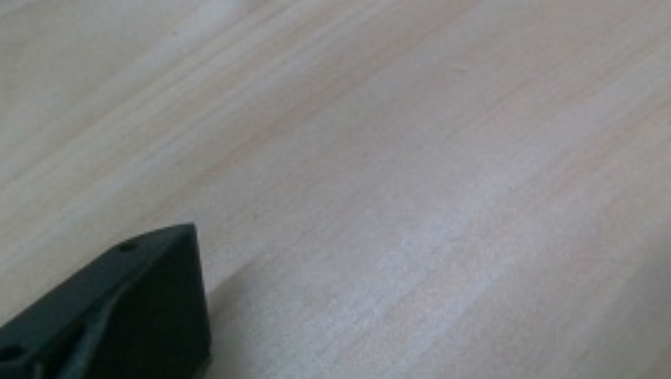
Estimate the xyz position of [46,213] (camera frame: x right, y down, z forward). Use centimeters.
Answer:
(-7.4, 0.6, 14.9)

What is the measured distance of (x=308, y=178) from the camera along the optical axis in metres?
0.14

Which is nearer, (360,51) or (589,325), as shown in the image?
(589,325)

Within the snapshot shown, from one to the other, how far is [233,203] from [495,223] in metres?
0.07

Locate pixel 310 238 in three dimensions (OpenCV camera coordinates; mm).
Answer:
(-6, 12, 136)

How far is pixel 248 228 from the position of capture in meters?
0.14

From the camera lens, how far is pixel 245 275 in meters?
0.13

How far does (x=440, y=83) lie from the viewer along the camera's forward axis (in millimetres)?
154

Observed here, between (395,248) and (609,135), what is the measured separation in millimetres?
67

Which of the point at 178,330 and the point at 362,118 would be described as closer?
the point at 178,330

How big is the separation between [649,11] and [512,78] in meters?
0.05

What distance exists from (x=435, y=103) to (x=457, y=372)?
73 mm

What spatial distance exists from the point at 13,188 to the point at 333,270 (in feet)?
0.29

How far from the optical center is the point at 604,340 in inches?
4.52

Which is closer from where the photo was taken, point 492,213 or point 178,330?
point 178,330

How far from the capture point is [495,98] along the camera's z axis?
5.95 inches

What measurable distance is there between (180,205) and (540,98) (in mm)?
102

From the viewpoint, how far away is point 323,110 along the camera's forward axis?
0.15 meters

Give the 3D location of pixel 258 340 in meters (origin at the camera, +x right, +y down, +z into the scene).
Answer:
(-0.016, 0.033, 0.120)

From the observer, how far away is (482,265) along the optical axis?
12.6 centimetres

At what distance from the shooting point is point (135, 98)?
16.4cm
